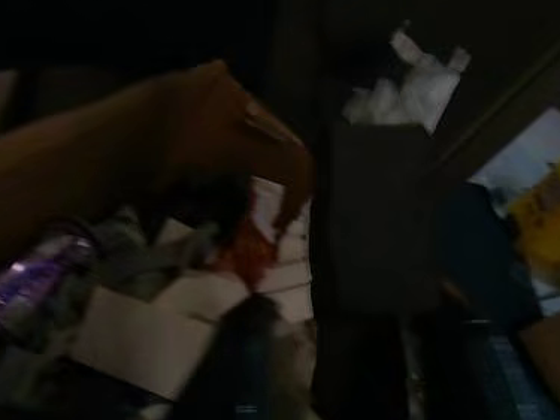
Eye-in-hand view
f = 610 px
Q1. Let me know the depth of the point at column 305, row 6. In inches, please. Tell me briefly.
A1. The point at column 305, row 6 is at a depth of 22.4 inches.

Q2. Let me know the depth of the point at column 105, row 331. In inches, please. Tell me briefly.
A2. The point at column 105, row 331 is at a depth of 12.9 inches.

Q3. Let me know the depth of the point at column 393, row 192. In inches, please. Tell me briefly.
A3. The point at column 393, row 192 is at a depth of 3.5 inches.

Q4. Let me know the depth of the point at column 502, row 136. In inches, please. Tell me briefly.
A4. The point at column 502, row 136 is at a depth of 28.8 inches.

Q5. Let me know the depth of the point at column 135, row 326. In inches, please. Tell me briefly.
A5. The point at column 135, row 326 is at a depth of 12.8 inches.

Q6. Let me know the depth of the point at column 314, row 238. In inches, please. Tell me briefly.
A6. The point at column 314, row 238 is at a depth of 3.7 inches.

